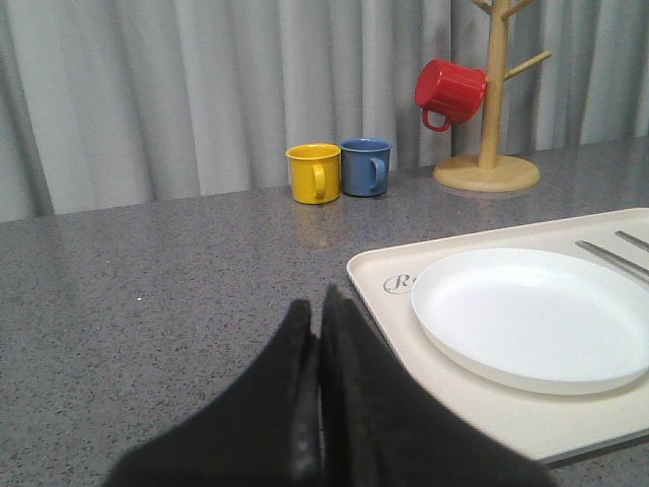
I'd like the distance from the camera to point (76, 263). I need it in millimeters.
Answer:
approximately 559 millimeters
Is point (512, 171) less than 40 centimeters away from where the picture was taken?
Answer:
nope
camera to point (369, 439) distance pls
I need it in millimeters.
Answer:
approximately 65 millimeters
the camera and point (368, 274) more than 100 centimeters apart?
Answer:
nope
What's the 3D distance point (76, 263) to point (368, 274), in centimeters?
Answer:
approximately 32.7 centimeters
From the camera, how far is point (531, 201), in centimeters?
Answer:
approximately 65.2 centimeters
